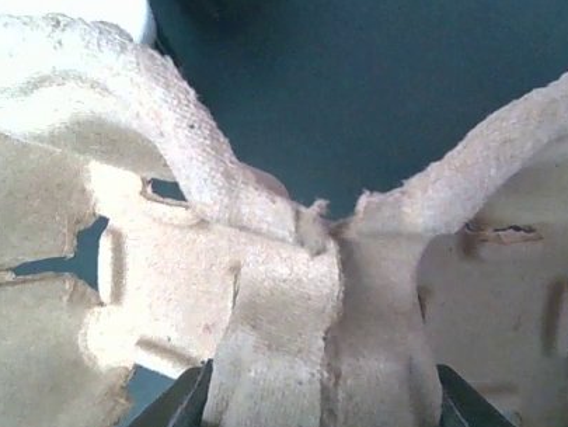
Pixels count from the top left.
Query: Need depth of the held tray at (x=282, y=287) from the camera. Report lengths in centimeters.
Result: 8.0
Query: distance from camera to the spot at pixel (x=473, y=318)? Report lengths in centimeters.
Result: 12.4
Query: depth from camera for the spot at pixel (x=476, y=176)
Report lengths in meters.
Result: 0.071
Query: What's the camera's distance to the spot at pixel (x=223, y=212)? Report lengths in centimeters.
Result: 7.5
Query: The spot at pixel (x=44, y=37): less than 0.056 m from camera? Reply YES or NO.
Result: NO.
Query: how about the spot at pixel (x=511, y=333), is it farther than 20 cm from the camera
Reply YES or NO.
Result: NO.
